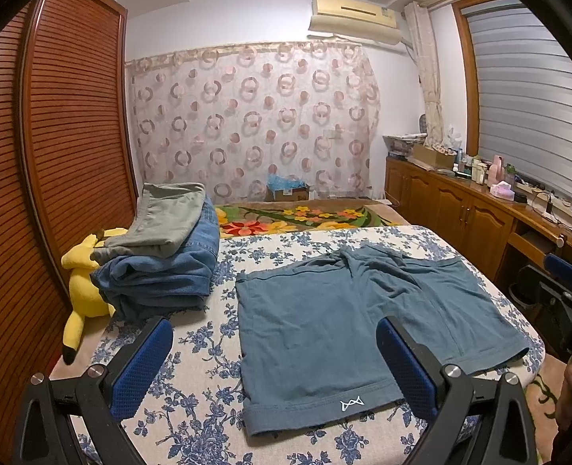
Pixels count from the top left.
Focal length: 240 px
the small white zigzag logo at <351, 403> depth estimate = 19.0 cm
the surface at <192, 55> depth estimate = 164.7 cm
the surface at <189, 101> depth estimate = 181.3 cm
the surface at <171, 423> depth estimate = 16.7 cm
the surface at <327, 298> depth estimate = 34.7 cm
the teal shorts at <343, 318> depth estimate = 30.9 cm
